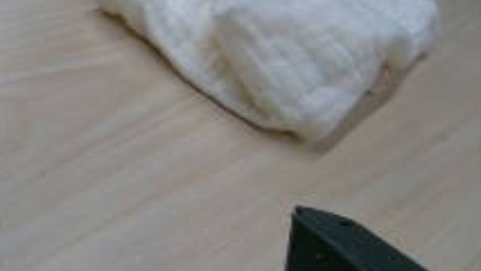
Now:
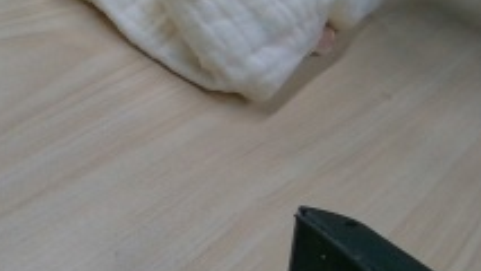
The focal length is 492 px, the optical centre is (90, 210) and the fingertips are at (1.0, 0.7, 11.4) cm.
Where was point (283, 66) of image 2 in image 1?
[339, 106]
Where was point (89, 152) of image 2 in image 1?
[143, 187]
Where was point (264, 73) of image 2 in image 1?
[320, 113]
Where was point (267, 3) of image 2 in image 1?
[325, 44]
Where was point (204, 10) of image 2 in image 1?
[261, 49]
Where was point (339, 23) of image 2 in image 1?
[394, 63]
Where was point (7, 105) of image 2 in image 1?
[65, 138]
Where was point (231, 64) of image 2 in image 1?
[286, 103]
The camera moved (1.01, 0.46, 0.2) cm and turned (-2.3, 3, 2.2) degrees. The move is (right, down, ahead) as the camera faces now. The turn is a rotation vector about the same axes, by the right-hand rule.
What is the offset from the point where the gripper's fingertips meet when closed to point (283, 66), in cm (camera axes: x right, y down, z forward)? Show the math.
Match in image 1: (339, 106)
Lens distortion: small
Corrected for the turn = (339, 106) rotated by (2.3, -3, -2.2) degrees = (305, 79)
Parallax in x = 305 - 283 = 22 px
Pixels from centre = 305 - 90 = 215 px
Depth = (focal length * move right - pixels from centre * move ahead) / parallax = (492 * 1.01 - 215 * 0.2) / 22 = (496.92 - 43) / 22 = 453.92 / 22 = 20.6 cm
Right of the camera = (x - centre x) * depth / focal length = (283 - 90) * 20.6 / 492 = 8.1 cm
Down from the camera = (y - centre y) * depth / focal length = (66 - 210) * 20.6 / 492 = -6.0 cm
Offset = (right, down, depth) - fingertips = (8.1, -6.0, 20.6) - (1.0, 0.7, 11.4) = (7.1, -6.7, 9.2) cm
Between the fingers? no
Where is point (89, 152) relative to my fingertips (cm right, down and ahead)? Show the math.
Match in image 1: (143, 187)
Lens distortion: small
Corrected for the turn = (143, 187) rotated by (2.3, -3, -2.2) degrees = (116, 166)
Parallax in x = 116 - 89 = 27 px
Pixels from centre = 116 - 90 = 26 px
Depth = (focal length * move right - pixels from centre * move ahead) / parallax = (492 * 1.01 - 26 * 0.2) / 27 = (496.92 - 5.2) / 27 = 491.72 / 27 = 18.2 cm
Right of the camera = (x - centre x) * depth / focal length = (89 - 90) * 18.2 / 492 = 0.0 cm
Down from the camera = (y - centre y) * depth / focal length = (152 - 210) * 18.2 / 492 = -2.1 cm
Offset = (right, down, depth) - fingertips = (0.0, -2.1, 18.2) - (1.0, 0.7, 11.4) = (-1.0, -2.8, 6.8) cm
Between the fingers? no
